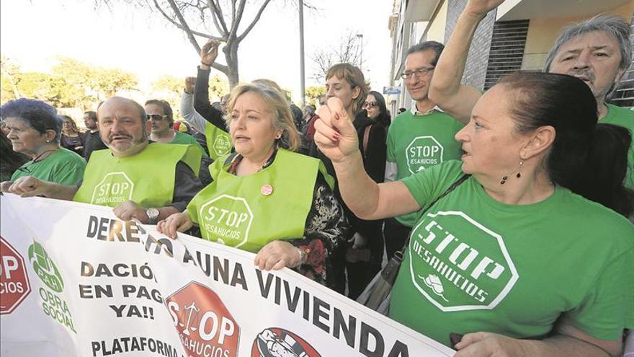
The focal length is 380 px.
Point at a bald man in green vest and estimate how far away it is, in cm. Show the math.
Pixel: (128, 169)
Edges: (10, 186), (199, 166)
Size in the image = √((199 - 10)² + (186 - 166)²) = 190 px
Real size ≈ 69.5 cm
Depth = focal length × real size / size in the image = 380 × 69.5 / 190 = 139.0 cm
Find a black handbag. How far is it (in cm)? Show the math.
Pixel: (391, 270)
Edges: (368, 306), (463, 174)
Size in the image = √((463 - 368)² + (306 - 174)²) = 163 px
Real size ≈ 45.2 cm
Depth = focal length × real size / size in the image = 380 × 45.2 / 163 = 105.4 cm
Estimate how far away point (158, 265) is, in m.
1.065
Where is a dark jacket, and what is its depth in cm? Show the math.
Pixel: (373, 172)
Edges: (363, 110), (373, 257)
Size in the image = √((373 - 363)² + (257 - 110)²) = 147 px
Real size ≈ 63.7 cm
Depth = focal length × real size / size in the image = 380 × 63.7 / 147 = 164.7 cm
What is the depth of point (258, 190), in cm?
112.9
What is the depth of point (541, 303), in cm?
77.6
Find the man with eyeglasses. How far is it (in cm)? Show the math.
Pixel: (418, 134)
Edges: (390, 257), (433, 41)
Size in the image = √((433 - 390)² + (257 - 41)²) = 220 px
Real size ≈ 89.8 cm
Depth = focal length × real size / size in the image = 380 × 89.8 / 220 = 155.1 cm
